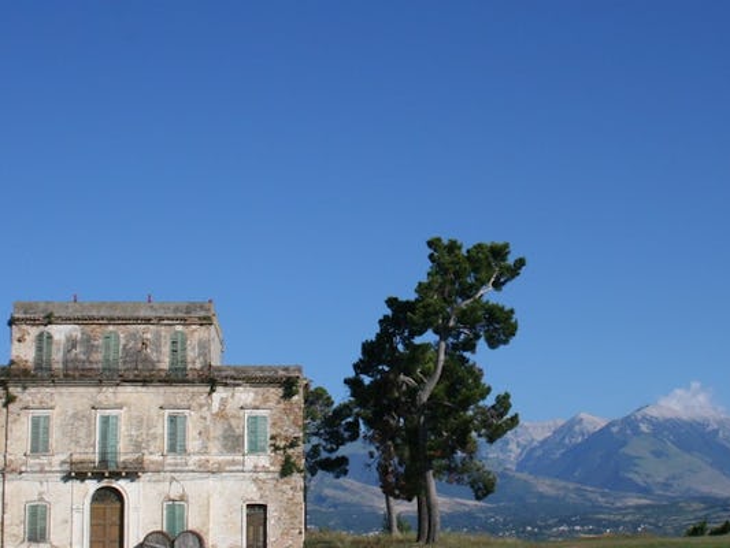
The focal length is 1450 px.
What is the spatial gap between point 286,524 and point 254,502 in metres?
1.28

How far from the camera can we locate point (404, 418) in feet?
164

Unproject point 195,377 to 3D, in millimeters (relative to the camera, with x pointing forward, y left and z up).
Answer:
(47775, 5522, -3371)

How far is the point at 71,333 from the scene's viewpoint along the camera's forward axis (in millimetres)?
48895

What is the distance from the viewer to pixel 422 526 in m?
49.4

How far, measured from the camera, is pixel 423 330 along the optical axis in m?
48.6

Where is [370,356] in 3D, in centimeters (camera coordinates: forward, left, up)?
(4957, -19, -282)

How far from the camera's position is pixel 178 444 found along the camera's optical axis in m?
47.6

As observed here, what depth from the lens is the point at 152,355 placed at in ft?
160

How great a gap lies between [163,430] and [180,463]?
121 cm

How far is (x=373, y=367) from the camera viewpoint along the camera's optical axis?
4979cm

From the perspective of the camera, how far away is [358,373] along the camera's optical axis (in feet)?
165

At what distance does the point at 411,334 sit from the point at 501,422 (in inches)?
171

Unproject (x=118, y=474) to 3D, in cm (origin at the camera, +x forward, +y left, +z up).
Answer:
(4729, 791, -645)

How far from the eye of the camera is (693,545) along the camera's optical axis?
132ft

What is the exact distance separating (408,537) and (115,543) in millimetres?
10867

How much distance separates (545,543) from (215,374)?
12462 mm

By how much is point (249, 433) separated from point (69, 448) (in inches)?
229
